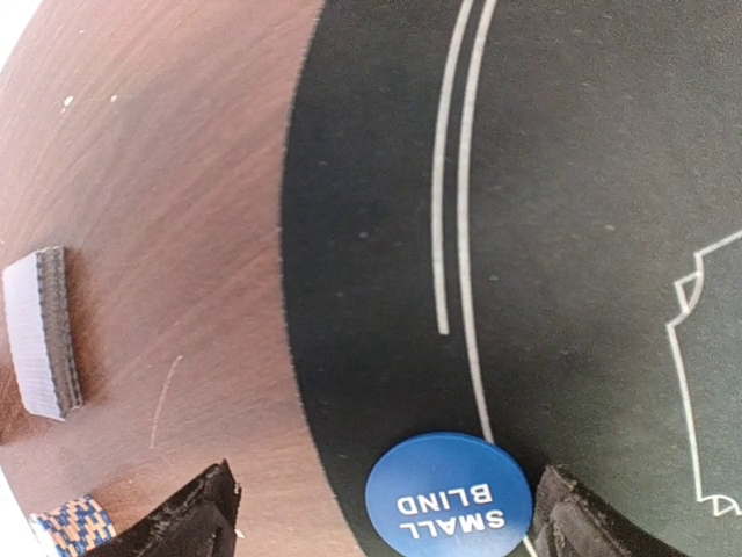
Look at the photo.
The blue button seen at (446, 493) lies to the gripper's right.
